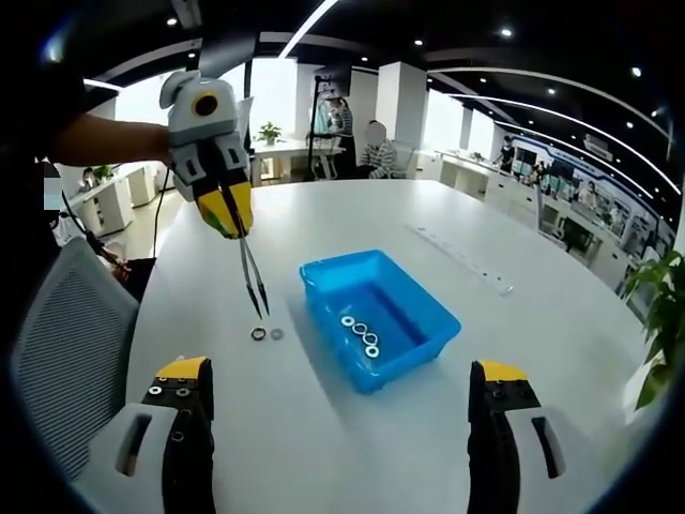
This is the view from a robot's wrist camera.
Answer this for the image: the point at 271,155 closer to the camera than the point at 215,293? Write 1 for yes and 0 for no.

0

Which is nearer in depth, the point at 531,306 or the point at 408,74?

The point at 531,306.

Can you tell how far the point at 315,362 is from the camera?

0.221 m.

